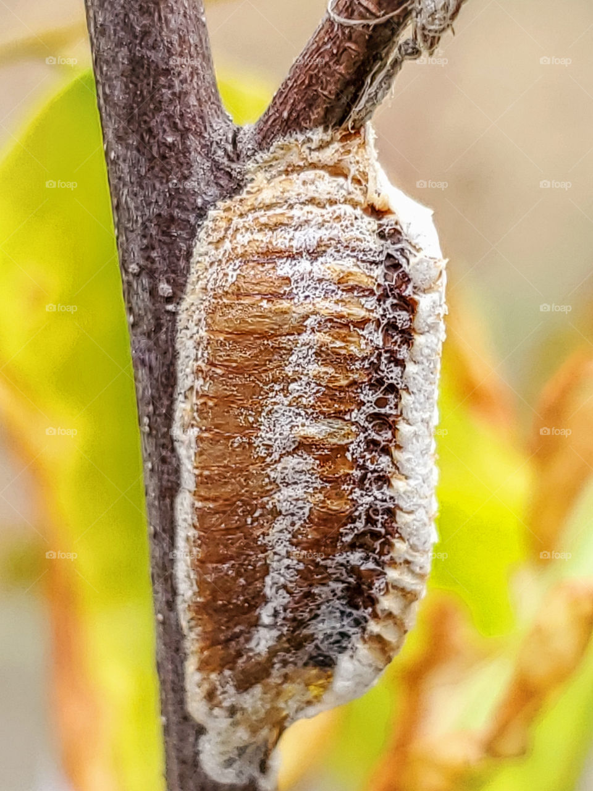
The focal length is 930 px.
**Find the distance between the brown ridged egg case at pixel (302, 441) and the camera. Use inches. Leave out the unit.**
1.4

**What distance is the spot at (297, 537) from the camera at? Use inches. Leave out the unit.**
1.5

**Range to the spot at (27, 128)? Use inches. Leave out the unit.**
1.8

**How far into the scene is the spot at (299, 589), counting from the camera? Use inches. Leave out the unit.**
1.5

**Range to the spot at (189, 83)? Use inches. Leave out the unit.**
1.4

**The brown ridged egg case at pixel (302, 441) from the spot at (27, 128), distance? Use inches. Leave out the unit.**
0.9

